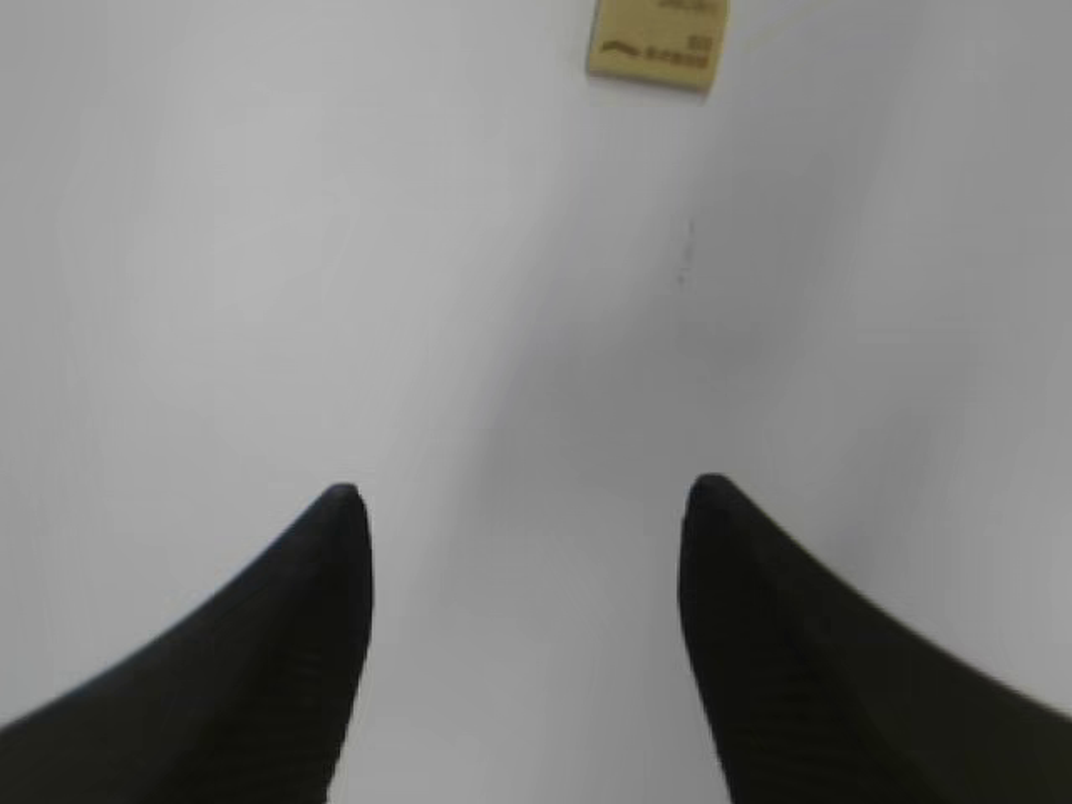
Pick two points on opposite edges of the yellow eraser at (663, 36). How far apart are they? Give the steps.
Real size ≈ 3.3 cm
Edges: (594, 26), (720, 46)
Apparent size = √((720 − 594)² + (46 − 26)²) = 128 px
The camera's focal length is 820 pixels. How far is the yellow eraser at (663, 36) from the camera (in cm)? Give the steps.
Depth = focal length × real size / apparent size = 820 × 3.3 / 128 = 21.1 cm
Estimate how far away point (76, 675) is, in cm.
24.3
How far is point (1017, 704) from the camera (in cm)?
6.8
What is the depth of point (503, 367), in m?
0.231
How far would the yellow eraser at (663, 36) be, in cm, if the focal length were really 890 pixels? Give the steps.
Depth = focal length × real size / apparent size = 890 × 3.3 / 128 = 22.9 cm
